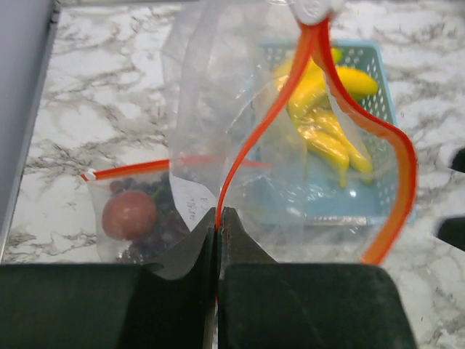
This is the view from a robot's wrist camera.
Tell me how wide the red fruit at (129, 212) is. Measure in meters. 0.066 meters
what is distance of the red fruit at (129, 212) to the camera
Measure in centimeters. 33.3 centimeters
